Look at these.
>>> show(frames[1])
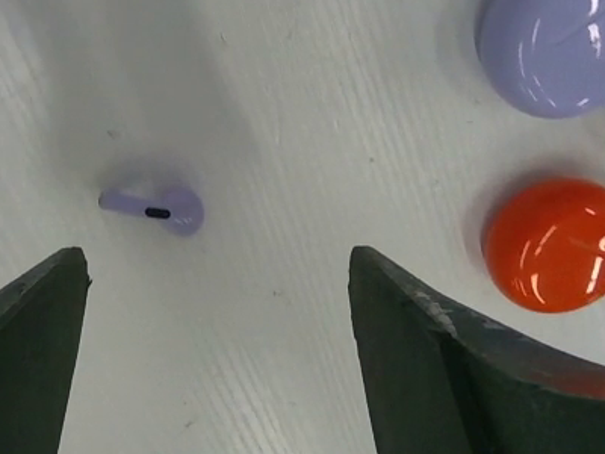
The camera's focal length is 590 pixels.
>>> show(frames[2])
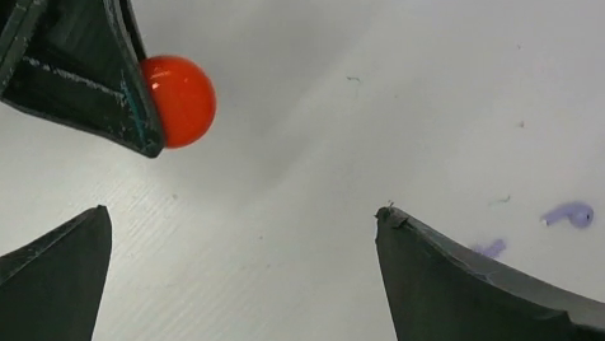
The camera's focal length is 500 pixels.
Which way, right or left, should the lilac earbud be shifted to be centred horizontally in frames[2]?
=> left
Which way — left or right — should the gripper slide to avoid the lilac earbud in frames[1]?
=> right
